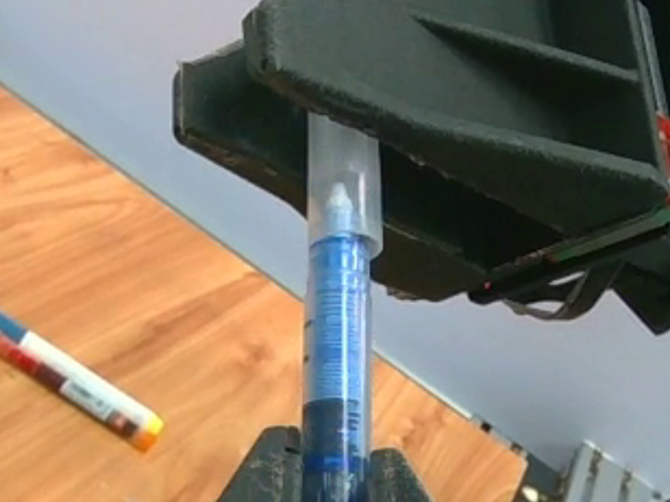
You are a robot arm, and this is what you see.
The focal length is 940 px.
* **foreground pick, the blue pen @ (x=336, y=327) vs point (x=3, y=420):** the blue pen @ (x=336, y=327)
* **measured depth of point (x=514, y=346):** 789 millimetres
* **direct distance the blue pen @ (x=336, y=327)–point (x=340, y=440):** 16 millimetres
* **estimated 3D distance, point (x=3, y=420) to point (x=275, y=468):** 394 millimetres
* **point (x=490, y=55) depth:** 163 millimetres
